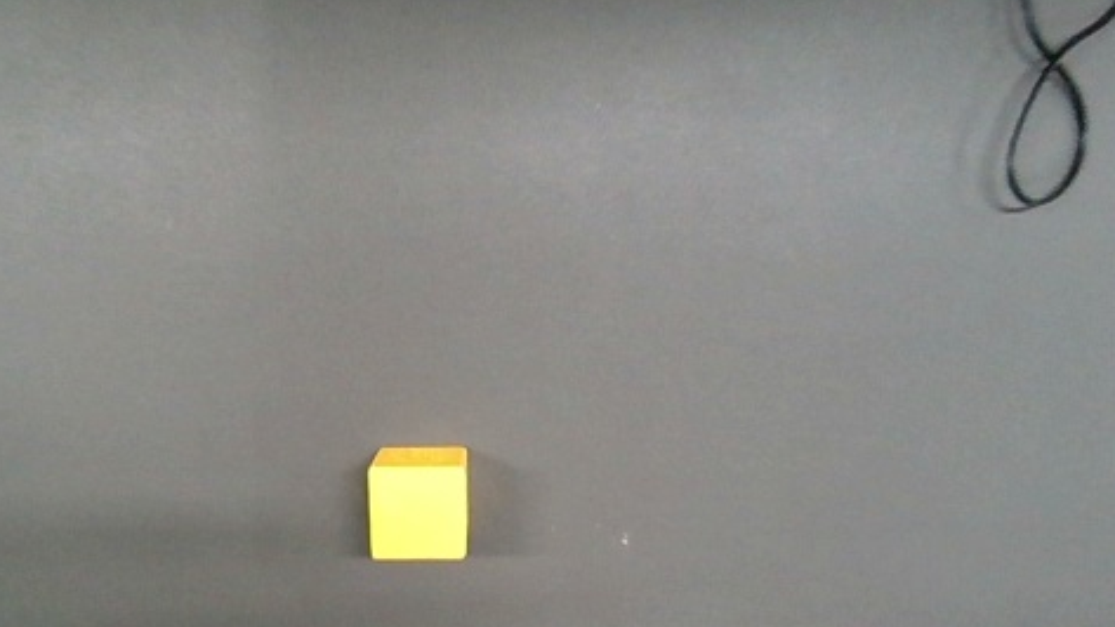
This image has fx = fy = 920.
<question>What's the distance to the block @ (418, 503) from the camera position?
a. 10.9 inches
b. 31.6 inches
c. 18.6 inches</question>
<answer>c. 18.6 inches</answer>
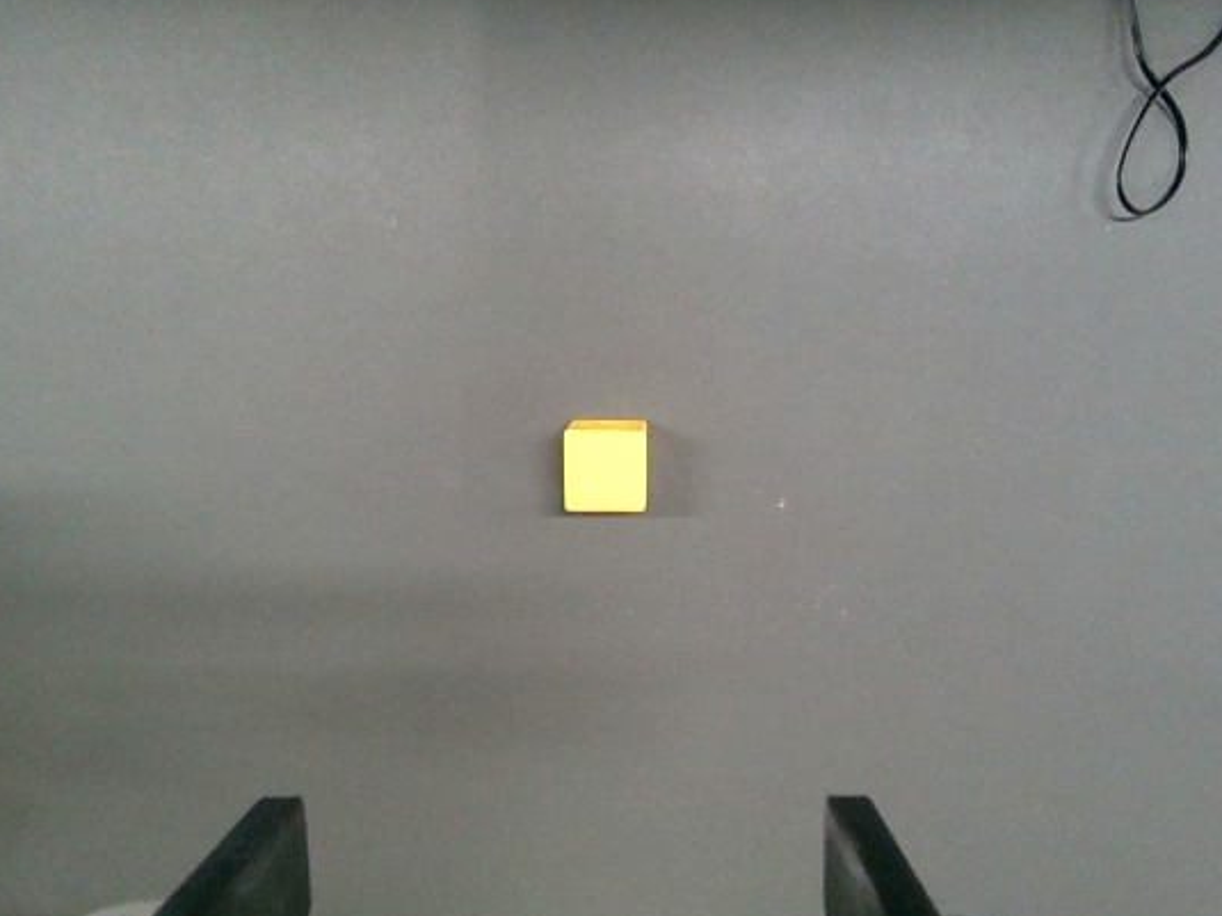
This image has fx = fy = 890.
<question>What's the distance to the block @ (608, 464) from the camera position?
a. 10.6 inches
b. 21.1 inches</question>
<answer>b. 21.1 inches</answer>
